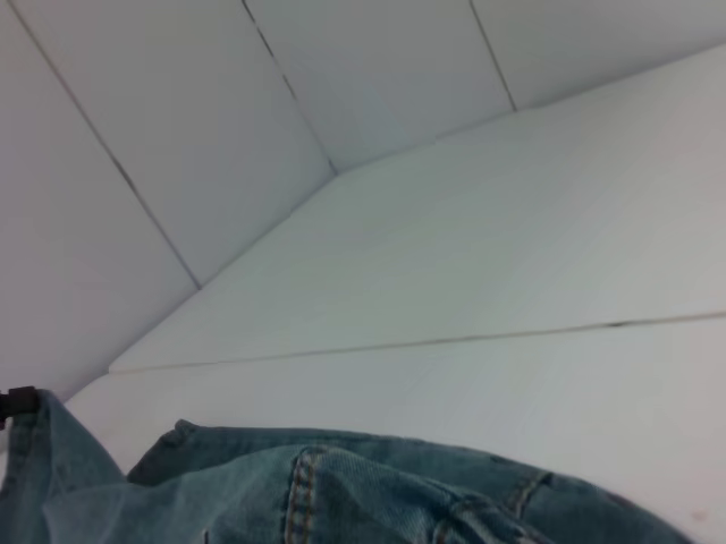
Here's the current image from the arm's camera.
Pixel x=697, y=410 to the counter seen at x=511, y=374, how far? Tell me briefly. -> Somewhere around 12.2 cm.
Where along the depth axis is the counter seen at x=511, y=374, counting from the camera? Answer in a sentence. -> It's roughly 43.3 cm from the lens.
What's the camera depth reading for pixel x=545, y=398? Tell me briefly. -> 39.5 cm or so.
